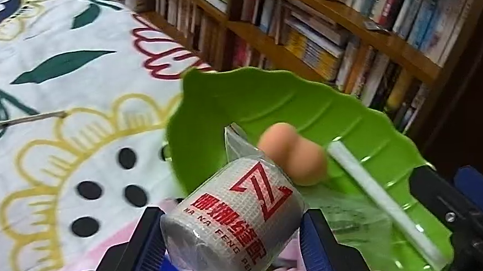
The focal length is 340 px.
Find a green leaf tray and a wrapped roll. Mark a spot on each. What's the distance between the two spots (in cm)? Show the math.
Green leaf tray: pixel (231, 106), depth ≈ 27.4 cm
Wrapped roll: pixel (233, 236), depth ≈ 10.0 cm
Offset across the image ≈ 5.0 cm
Depth offset = 27.4 - 10.0 = 17.4 cm
Straight-line distance = sqrt(offset across the image^2 + depth offset^2) = sqrt(5.0^2 + 17.4^2) = 18.1 cm
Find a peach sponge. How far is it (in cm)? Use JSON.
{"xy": [294, 159], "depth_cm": 23.4}
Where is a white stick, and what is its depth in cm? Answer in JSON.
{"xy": [390, 205], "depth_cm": 22.4}
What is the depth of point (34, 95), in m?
0.28
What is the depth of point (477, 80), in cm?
76.1
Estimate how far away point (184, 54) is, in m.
0.35
